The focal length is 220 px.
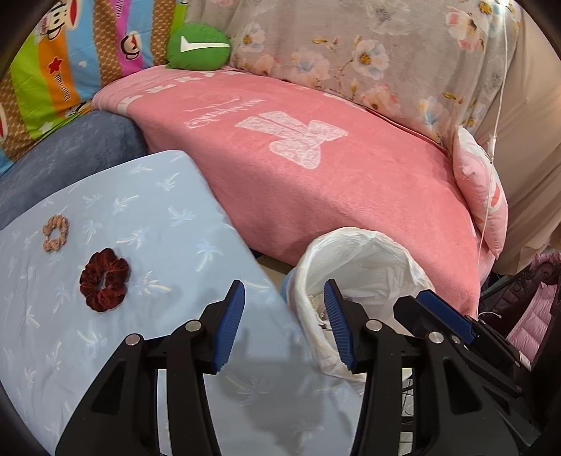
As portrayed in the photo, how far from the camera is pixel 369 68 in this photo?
0.642 m

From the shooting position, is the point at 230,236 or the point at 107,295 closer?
the point at 107,295

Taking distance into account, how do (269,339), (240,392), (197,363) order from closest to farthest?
1. (197,363)
2. (240,392)
3. (269,339)

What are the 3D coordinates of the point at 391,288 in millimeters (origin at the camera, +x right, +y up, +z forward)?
(209, -116, 378)

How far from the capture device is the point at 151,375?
0.060 metres

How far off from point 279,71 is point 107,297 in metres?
1.093

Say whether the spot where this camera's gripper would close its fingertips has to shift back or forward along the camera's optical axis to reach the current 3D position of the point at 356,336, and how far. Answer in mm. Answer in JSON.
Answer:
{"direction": "back", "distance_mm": 55}

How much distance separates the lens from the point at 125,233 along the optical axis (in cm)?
26.4

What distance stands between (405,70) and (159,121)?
2.873 feet

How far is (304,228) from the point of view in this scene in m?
0.417

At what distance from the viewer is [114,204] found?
11.39 inches

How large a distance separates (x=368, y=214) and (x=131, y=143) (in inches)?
28.79

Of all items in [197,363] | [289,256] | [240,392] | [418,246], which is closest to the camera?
[197,363]

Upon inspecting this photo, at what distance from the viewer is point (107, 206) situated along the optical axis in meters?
0.282

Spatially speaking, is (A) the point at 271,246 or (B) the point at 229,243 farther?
(A) the point at 271,246

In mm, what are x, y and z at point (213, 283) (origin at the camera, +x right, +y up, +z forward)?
(-92, -69, 258)

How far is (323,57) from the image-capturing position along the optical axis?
0.695m

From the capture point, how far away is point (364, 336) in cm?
7.5

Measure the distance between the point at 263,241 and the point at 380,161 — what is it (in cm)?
35.2

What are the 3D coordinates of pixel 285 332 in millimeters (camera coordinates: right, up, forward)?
(0, -124, 237)

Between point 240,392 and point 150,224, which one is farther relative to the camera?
point 150,224

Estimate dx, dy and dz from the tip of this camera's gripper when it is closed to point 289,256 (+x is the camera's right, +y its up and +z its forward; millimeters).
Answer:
(9, -26, 347)

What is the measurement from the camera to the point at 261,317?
0.244 meters

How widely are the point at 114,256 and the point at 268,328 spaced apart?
0.744ft

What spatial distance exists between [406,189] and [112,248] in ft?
1.920

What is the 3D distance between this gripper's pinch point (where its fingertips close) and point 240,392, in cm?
15.7

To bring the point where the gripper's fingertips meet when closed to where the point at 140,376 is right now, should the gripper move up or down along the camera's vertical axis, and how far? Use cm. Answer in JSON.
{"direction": "down", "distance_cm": 1.7}
